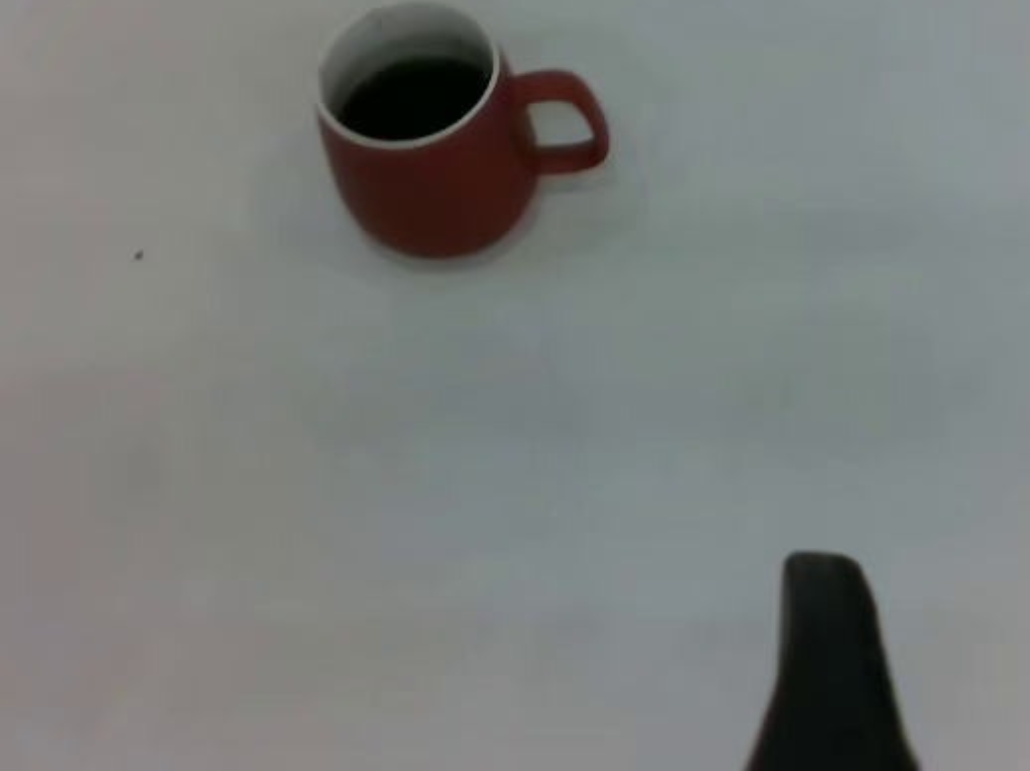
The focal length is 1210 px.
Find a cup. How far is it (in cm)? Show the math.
Pixel: (430, 165)
Endpoints: (366, 16), (520, 216)
Apparent span = √((520 − 366)² + (216 − 16)²) = 252 px
True span ≈ 11.3 cm
Depth = focal length × true span ÷ apparent span = 1210 × 11.3 ÷ 252 = 54.3 cm
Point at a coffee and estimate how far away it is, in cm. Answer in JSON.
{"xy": [414, 102], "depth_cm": 56.3}
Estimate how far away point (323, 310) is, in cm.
56.3
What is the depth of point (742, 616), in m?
0.486
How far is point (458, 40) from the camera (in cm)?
54.7
